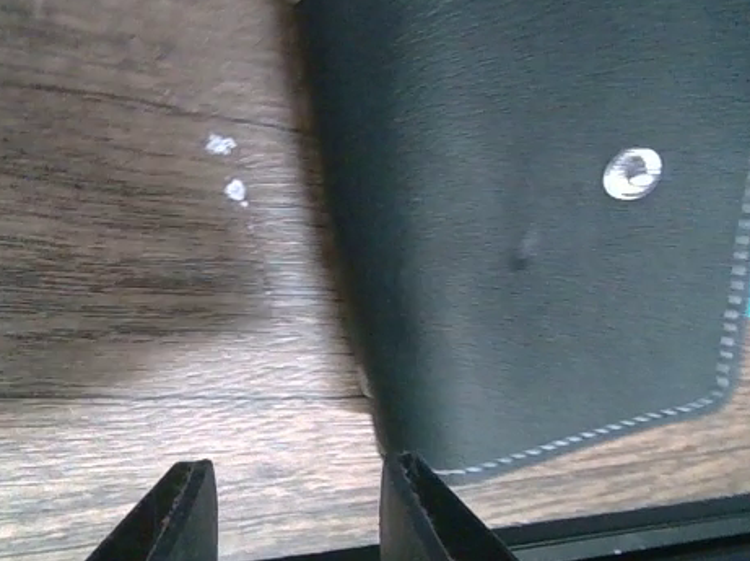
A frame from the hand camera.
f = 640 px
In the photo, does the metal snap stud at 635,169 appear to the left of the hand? no
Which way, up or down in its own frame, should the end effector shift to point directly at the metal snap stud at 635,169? up
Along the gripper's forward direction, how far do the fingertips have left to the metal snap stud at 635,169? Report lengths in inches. 1.1in
